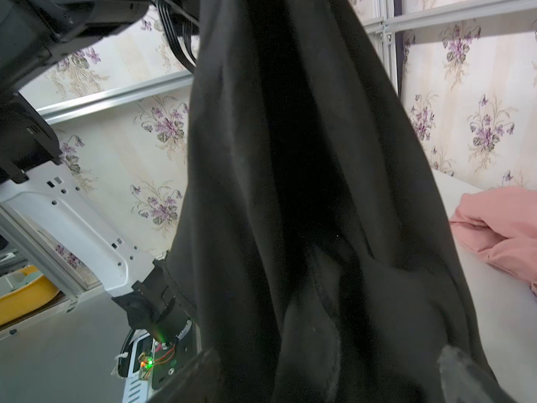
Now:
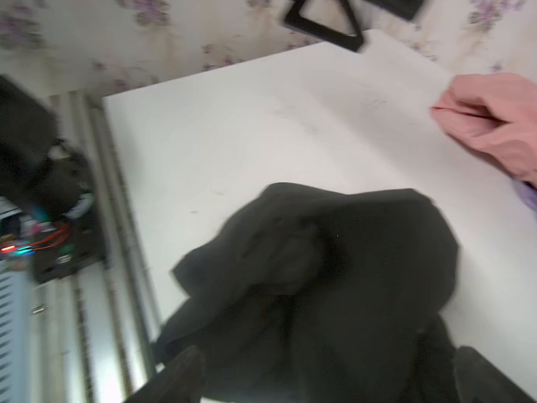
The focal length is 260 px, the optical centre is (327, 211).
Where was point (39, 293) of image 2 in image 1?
[155, 395]
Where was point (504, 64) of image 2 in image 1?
[514, 174]
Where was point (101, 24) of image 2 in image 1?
hidden
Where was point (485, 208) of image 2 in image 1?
[501, 320]
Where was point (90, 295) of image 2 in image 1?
hidden
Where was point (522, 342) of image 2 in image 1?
out of view
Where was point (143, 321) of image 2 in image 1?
out of view
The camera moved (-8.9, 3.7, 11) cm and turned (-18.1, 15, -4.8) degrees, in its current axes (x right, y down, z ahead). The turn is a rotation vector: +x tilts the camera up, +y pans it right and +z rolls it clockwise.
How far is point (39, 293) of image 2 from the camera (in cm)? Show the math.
Same point in image 1: (155, 395)
Lens distortion: small, but non-square pixels can throw off triangulation
Depth ≈ 28.3 cm
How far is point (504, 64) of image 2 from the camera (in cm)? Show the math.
Same point in image 1: (514, 174)
Lens distortion: small, but non-square pixels can throw off triangulation
Depth ≈ 55.9 cm
